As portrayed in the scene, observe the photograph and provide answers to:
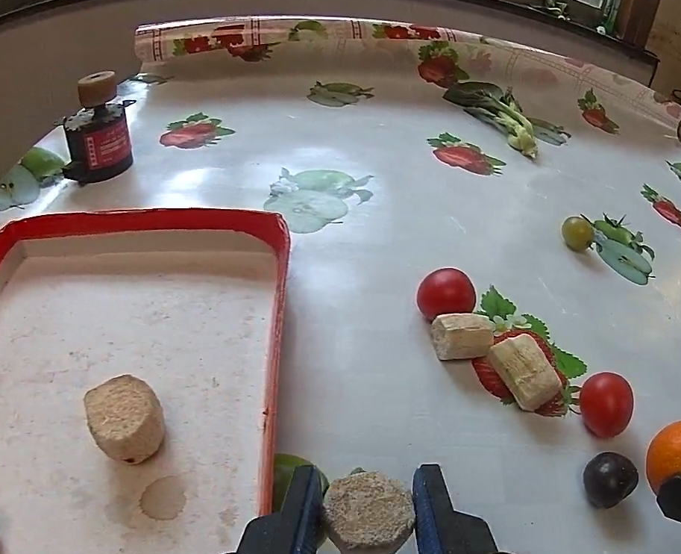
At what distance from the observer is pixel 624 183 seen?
1.536ft

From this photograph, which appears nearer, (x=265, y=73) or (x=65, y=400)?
(x=65, y=400)

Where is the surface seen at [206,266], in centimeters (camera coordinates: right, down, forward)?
(-8.2, -0.8, 27.7)

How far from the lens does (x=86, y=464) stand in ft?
0.56

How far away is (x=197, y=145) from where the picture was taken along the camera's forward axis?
1.359 ft

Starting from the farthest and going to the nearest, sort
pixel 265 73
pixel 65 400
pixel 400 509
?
pixel 265 73, pixel 65 400, pixel 400 509

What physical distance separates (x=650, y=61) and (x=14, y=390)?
1709 mm

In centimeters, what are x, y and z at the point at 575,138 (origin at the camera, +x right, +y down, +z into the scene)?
(31.1, -20.1, 54.9)

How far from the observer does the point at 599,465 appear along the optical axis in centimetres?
17.5

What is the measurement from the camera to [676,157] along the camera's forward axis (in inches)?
23.18

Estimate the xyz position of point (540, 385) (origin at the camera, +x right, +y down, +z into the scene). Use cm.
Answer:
(9.8, 5.0, 20.5)

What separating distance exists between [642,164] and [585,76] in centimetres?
18.1

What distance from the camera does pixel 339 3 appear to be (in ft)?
3.89

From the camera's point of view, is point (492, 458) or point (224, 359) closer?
point (492, 458)

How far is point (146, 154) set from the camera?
40.0cm

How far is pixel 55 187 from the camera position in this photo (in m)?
0.35

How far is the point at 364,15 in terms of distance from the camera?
1206 millimetres

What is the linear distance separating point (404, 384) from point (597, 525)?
0.12m

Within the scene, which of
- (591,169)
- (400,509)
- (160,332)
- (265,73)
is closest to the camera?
(400,509)

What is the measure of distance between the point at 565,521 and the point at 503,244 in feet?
0.68

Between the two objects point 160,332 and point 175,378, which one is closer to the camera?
point 175,378

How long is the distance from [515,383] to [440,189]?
0.21 metres

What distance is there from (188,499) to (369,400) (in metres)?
0.10
